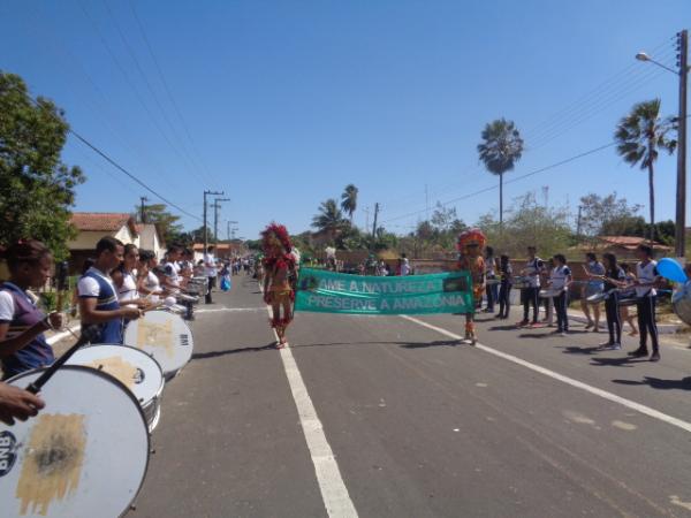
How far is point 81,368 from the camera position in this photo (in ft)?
8.49

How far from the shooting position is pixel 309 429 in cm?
491

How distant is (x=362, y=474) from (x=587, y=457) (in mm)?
1983

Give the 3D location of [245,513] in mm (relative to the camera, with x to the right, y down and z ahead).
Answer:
(-668, 1710, 3336)

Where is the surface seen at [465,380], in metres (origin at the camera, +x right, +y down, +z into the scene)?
(1.65, 1.67, 6.84)

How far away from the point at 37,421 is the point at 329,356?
6088 mm

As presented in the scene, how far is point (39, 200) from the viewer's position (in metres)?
16.7

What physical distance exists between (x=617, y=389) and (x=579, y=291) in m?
14.0

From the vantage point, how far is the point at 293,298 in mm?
9633

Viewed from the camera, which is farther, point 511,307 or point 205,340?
point 511,307

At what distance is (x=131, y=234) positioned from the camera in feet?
134

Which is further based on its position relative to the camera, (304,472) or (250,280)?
(250,280)

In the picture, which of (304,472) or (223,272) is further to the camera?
(223,272)

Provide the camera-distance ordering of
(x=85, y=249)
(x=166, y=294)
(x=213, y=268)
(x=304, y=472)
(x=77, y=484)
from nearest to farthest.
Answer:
(x=77, y=484)
(x=304, y=472)
(x=166, y=294)
(x=213, y=268)
(x=85, y=249)

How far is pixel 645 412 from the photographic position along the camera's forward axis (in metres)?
5.52

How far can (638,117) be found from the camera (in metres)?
28.0

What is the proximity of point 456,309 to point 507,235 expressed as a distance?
2629 centimetres

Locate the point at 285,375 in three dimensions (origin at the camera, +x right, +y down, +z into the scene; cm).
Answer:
(-86, 166, 705)

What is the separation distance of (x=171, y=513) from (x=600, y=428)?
4077mm

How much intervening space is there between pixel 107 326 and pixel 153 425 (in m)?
1.12

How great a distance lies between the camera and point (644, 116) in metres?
27.7

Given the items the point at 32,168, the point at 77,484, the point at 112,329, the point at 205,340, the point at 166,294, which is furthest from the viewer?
the point at 32,168

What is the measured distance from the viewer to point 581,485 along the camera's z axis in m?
3.78
